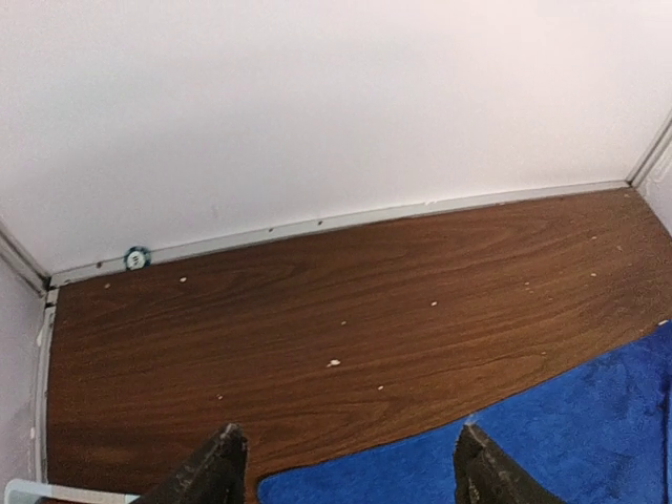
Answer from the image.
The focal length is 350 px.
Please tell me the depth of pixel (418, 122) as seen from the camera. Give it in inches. 15.7 in, roughly.
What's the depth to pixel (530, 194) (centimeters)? Depth: 54.4 cm.
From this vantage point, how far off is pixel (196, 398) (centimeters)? I'd estimate 32.9 cm.
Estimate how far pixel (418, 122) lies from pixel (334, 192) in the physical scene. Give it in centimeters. 14.3 cm
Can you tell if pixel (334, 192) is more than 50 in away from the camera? no
